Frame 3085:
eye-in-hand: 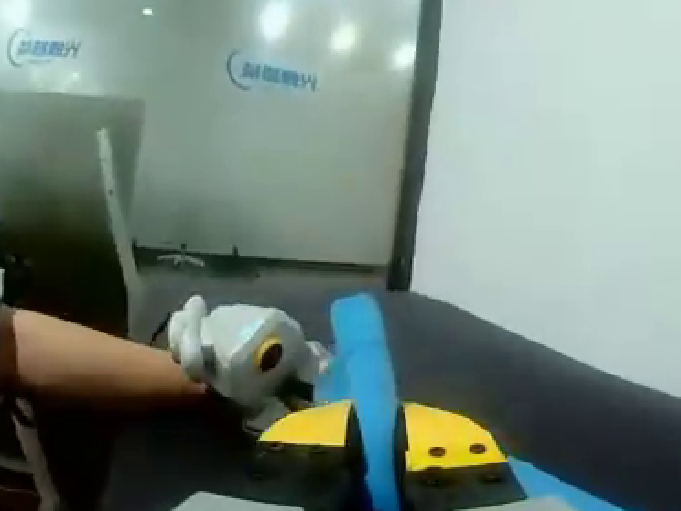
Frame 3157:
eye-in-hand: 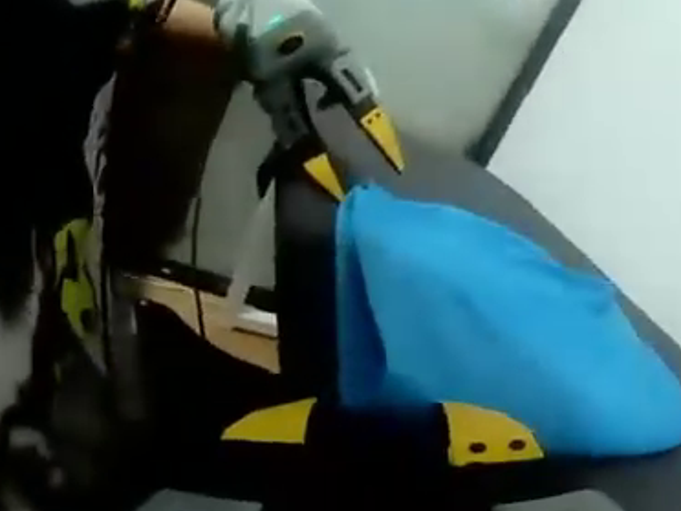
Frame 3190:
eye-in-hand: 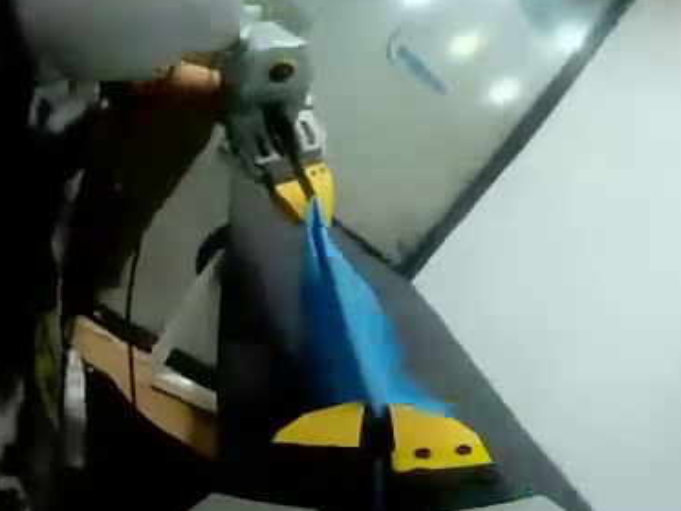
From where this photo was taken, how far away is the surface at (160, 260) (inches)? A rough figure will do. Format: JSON {"result_in": 45}
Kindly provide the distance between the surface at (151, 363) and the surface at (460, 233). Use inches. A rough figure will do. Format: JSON {"result_in": 44}
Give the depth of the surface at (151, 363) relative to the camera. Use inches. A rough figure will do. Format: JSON {"result_in": 44}
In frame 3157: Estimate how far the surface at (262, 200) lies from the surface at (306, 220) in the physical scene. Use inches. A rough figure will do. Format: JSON {"result_in": 28}
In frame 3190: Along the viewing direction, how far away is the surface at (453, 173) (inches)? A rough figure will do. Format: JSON {"result_in": 48}
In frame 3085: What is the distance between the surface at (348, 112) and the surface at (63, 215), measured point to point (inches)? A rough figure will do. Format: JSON {"result_in": 32}
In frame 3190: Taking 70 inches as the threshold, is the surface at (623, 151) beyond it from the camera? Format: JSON {"result": false}
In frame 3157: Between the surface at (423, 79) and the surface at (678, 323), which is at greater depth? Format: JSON {"result": "surface at (423, 79)"}
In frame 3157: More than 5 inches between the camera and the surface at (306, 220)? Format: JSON {"result": true}
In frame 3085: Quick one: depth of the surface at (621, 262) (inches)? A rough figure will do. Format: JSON {"result_in": 20}
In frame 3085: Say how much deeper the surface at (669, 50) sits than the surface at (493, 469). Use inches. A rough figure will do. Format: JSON {"result_in": 12}
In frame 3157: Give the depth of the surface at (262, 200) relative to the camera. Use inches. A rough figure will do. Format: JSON {"result_in": 37}
